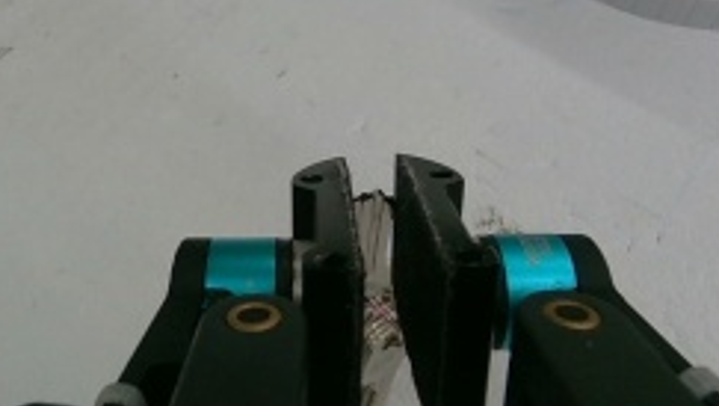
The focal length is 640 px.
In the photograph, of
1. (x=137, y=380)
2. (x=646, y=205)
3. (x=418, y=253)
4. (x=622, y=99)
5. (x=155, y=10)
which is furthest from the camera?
(x=155, y=10)

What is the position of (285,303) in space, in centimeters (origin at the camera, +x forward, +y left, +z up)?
(7.4, 0.9, -1.2)

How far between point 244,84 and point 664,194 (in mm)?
160

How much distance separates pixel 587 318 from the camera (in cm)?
7.4

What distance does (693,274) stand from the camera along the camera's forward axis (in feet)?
0.70

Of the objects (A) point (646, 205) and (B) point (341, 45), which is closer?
(A) point (646, 205)

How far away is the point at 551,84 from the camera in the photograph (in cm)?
25.3

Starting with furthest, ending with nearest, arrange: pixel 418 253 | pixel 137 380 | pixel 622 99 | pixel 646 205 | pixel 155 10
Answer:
pixel 155 10 > pixel 622 99 > pixel 646 205 > pixel 418 253 > pixel 137 380

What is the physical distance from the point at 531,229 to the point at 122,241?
0.14 meters

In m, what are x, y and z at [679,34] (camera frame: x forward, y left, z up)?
(0.264, -0.126, 0.067)

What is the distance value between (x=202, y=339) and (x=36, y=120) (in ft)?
0.73

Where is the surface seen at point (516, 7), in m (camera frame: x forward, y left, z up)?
(0.273, -0.065, 0.082)

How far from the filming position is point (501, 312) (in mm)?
84

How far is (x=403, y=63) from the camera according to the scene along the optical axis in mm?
260

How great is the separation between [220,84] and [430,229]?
0.19m

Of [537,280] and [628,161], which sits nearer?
[537,280]

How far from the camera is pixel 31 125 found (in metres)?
0.25

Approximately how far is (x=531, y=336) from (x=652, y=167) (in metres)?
0.19

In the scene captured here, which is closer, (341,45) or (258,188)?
(258,188)

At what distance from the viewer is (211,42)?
0.27 metres

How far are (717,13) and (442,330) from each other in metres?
0.24

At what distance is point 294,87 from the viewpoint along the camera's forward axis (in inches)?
10.06

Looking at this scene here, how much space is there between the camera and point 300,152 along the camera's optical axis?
24.1cm
